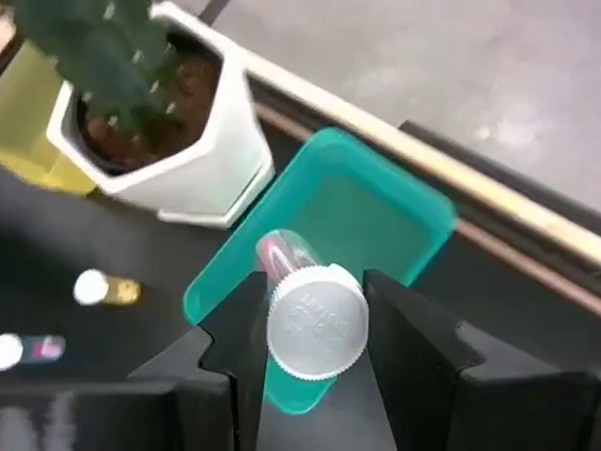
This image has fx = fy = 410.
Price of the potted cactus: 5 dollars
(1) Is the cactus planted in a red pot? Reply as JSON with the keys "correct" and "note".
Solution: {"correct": false, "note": "The cactus is in a white pot, not a red one."}
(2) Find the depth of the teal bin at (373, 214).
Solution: about 13.8 inches
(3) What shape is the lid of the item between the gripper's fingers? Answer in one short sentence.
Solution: The lid is round.
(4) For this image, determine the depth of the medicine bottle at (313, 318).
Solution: about 3.9 inches
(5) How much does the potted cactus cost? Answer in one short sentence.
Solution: The potted cactus costs 5 dollars.
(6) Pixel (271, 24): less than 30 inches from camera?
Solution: no
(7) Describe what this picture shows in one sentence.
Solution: A black gripper holds a small clear container with a white cap over a teal tray on a dark surface, with a potted cactus and two other small capped containers nearby.
